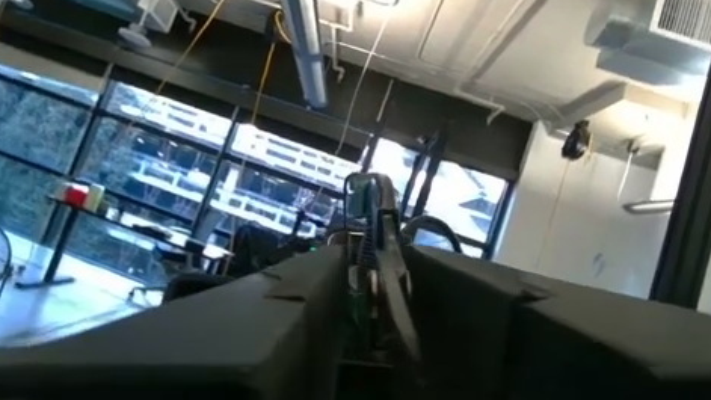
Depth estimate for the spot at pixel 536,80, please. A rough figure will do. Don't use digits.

Four hundred twenty-two centimetres

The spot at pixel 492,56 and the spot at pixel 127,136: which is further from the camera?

The spot at pixel 127,136

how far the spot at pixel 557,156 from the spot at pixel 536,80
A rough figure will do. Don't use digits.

Eighty-seven centimetres

